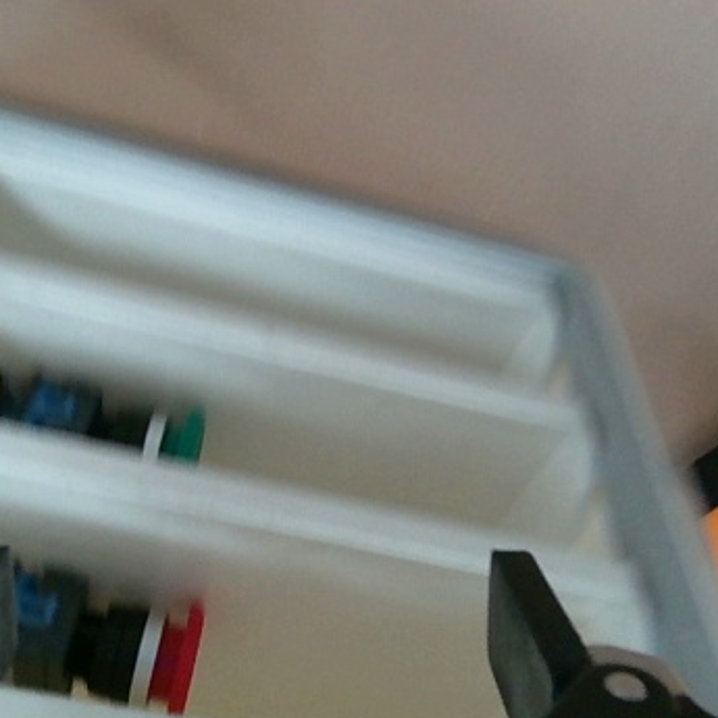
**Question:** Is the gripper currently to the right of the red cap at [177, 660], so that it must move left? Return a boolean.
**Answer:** True

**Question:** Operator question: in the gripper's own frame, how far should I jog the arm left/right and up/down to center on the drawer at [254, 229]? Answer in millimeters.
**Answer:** The alignment correction needed for the drawer at [254, 229] in the end effector's frame is 9 millimeters to the left and 72 millimeters up.

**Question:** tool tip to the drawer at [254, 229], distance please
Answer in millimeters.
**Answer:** Looks like 184 millimeters.

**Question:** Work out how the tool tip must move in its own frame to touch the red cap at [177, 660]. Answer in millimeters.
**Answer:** Move the gripper 28 millimeters to the left, 58 millimeters down and 76 millimeters forward.

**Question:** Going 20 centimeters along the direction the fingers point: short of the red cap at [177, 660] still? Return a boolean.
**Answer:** False

